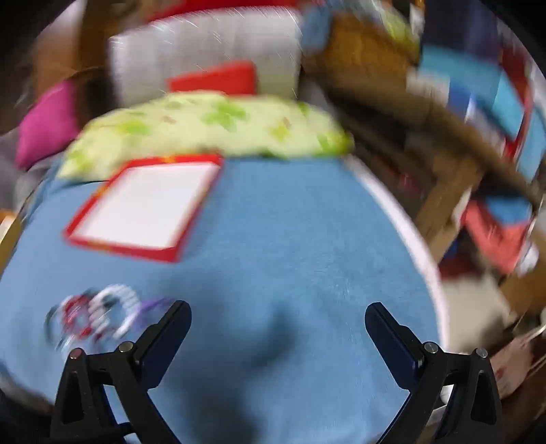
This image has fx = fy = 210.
Along the camera's viewing axis, pixel <356, 252> is thirty-two centimetres out.
For pixel <271, 274> versus pixel <261, 161>, the deeper object is pixel <261, 161>.
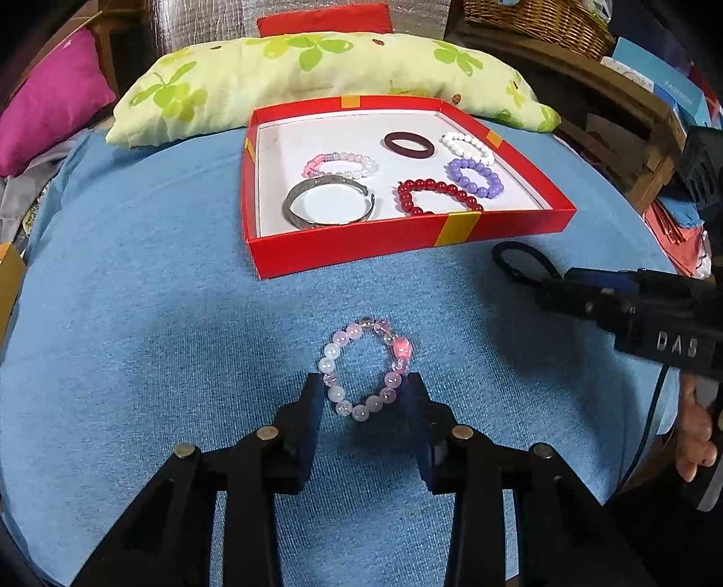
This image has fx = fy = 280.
Along the camera's viewing axis, pixel <273, 202> is nineteen centimetres out.
For pixel <330, 142> versus pixel <572, 269>, the deeper object is pixel <330, 142>.
